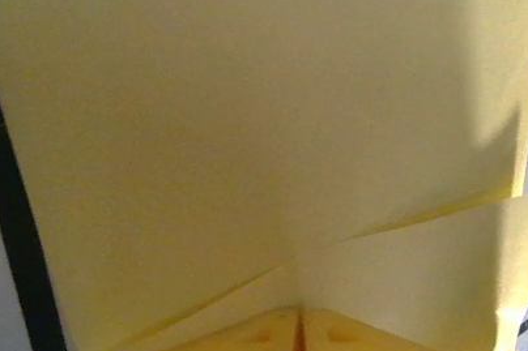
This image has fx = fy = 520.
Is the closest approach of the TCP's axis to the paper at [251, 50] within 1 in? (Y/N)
N.
